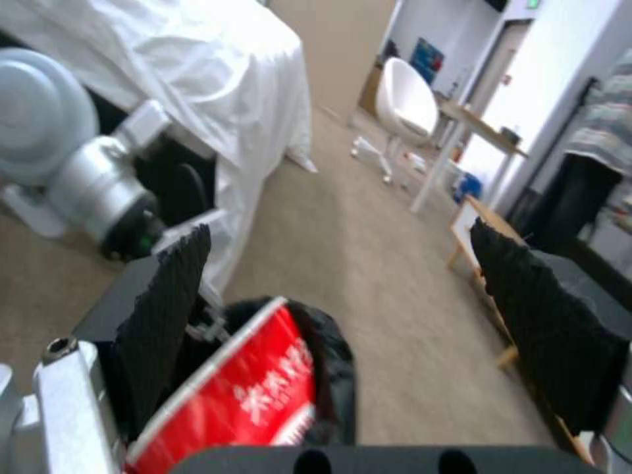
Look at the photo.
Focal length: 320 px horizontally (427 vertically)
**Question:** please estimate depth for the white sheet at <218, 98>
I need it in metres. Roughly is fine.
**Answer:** ~0.7m

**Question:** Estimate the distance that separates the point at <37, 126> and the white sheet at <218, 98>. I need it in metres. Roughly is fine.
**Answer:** ~0.4m

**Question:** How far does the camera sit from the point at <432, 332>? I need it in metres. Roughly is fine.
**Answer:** ~1.5m

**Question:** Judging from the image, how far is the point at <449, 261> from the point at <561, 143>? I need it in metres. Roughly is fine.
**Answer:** ~2.1m

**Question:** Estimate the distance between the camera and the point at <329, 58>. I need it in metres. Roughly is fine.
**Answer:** ~3.5m

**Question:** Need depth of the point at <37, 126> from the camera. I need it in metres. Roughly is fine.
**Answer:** ~0.3m

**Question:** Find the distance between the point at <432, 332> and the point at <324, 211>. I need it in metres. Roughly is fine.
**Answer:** ~0.7m

